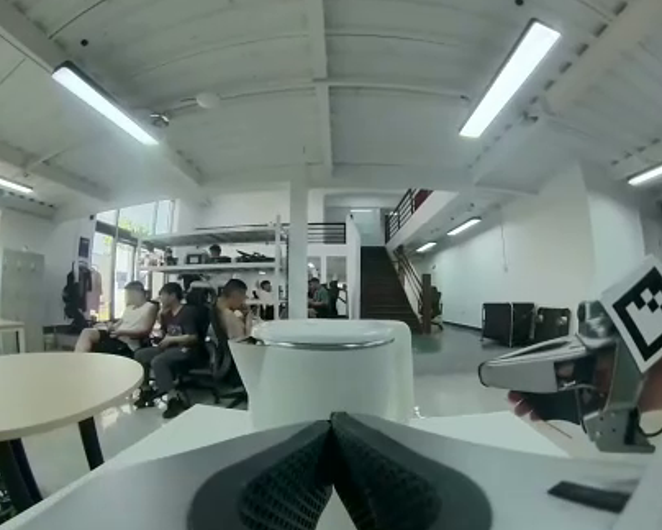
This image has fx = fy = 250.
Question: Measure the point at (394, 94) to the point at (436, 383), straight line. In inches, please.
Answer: About 95.7 in.

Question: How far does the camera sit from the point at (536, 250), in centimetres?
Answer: 259.1 cm.

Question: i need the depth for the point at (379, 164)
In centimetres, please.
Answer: I'd say 258.5 cm.

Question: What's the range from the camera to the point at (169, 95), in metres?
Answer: About 1.447 m.

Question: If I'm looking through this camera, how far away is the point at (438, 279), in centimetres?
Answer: I'd estimate 511.3 cm.

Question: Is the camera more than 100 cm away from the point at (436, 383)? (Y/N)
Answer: Y.

